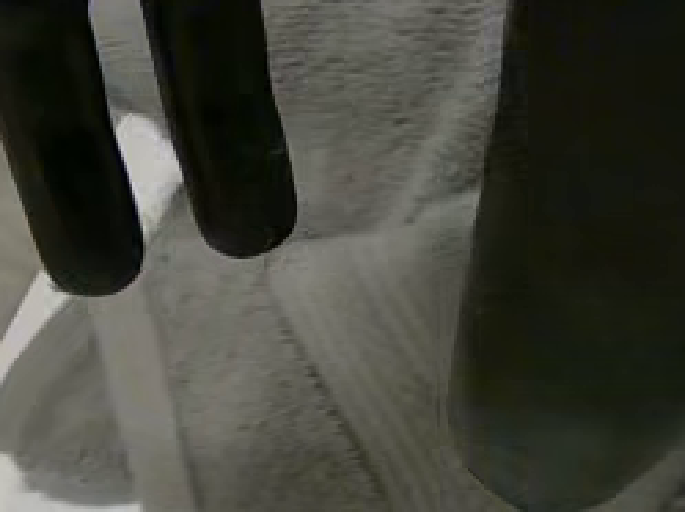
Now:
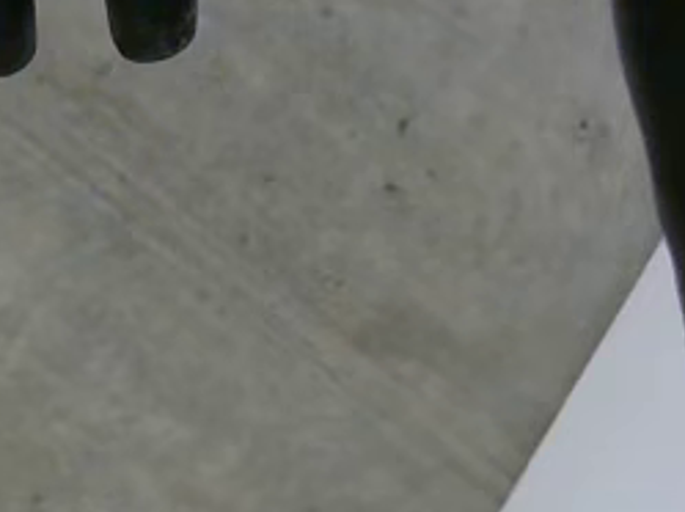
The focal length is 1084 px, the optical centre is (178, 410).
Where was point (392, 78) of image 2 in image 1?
out of view
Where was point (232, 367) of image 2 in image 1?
out of view
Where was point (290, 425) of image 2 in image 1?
out of view
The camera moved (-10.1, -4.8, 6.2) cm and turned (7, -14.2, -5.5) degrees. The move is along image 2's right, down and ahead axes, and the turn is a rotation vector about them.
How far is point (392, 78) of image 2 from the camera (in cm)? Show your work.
In image 1: out of view, so can't triangulate
Estimated depth ≈ 62.4 cm
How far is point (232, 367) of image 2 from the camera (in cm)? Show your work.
In image 1: out of view, so can't triangulate
Estimated depth ≈ 57.9 cm
